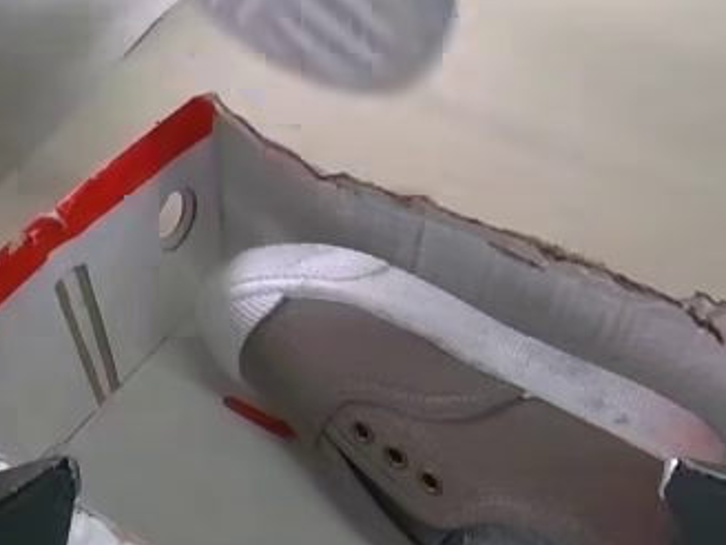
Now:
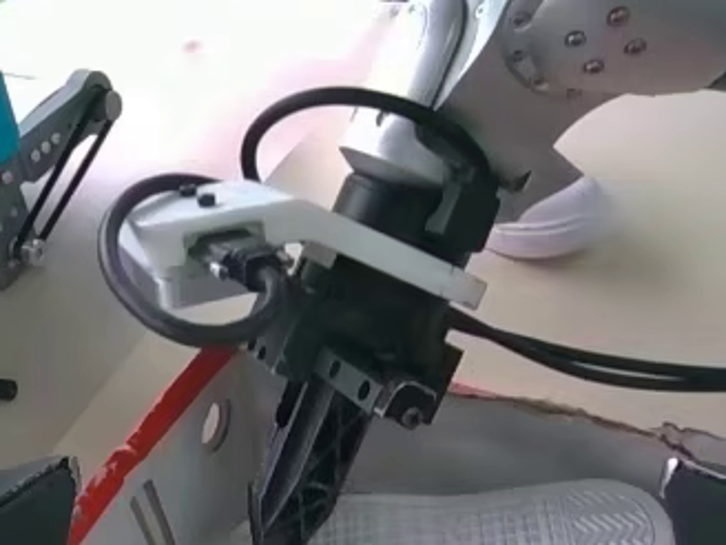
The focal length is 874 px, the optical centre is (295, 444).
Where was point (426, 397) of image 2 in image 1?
moved
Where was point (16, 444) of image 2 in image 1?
out of view
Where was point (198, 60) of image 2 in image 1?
out of view
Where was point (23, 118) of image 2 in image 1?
out of view
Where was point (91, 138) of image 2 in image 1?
out of view
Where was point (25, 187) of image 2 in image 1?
out of view
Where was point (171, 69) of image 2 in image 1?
out of view
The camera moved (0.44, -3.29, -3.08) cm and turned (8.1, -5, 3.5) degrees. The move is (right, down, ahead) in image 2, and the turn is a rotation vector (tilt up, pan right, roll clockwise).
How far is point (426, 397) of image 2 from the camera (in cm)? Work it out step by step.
Match in image 1: it moved, so can't triangulate
Estimated depth ≈ 26.1 cm
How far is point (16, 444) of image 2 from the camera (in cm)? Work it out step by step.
Match in image 1: out of view, so can't triangulate
Estimated depth ≈ 42.0 cm
